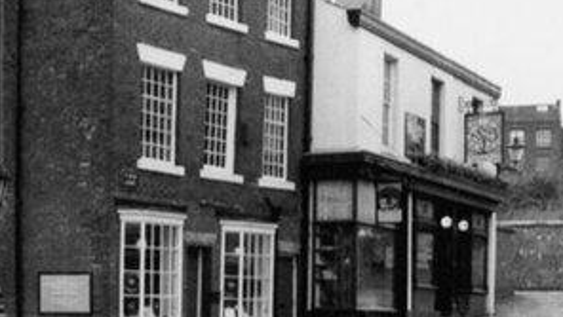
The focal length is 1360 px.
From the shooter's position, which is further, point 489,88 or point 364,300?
point 489,88

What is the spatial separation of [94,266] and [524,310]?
16.8 m

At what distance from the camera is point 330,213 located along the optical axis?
27898 millimetres

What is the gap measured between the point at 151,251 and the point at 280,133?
5.16 metres

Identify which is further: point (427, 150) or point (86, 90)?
point (427, 150)

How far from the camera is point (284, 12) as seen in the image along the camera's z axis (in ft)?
91.7

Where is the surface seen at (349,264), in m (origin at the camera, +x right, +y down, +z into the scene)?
(1.37, 2.15, 27.54)

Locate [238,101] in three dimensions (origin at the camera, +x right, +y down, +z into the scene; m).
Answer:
(-0.82, -1.10, 26.18)

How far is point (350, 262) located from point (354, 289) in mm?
540

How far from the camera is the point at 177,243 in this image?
2415 cm

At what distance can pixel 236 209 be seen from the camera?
2585 cm

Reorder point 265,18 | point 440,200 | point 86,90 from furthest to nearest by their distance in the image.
point 440,200 → point 265,18 → point 86,90

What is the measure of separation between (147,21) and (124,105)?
164cm

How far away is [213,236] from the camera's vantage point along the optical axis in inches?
987

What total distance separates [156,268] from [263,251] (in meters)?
3.54

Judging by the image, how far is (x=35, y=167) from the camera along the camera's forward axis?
23069 millimetres

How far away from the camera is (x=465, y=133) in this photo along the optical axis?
114 ft

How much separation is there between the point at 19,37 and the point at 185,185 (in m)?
3.91

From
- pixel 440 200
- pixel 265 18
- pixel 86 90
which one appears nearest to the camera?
pixel 86 90

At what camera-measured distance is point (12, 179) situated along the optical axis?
23194 millimetres

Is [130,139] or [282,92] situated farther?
[282,92]

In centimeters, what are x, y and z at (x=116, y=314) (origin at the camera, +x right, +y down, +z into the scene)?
(-269, 255, 2244)

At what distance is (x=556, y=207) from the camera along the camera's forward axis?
7510cm
